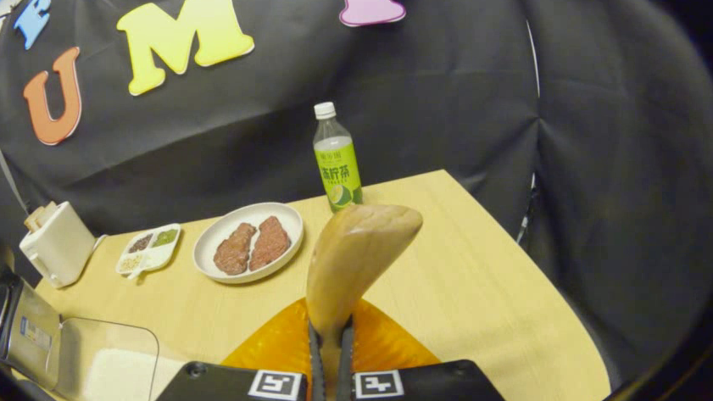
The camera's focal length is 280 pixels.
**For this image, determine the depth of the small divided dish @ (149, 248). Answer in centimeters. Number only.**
44.9

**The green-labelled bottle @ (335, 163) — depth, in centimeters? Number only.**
40.0

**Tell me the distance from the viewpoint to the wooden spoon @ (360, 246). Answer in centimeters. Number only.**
8.7

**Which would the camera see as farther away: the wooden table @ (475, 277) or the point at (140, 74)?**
point at (140, 74)

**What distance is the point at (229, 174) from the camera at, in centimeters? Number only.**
63.3

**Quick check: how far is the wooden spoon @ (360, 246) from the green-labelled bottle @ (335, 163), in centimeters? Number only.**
32.5

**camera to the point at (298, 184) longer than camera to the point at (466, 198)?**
yes

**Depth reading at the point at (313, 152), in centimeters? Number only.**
65.1

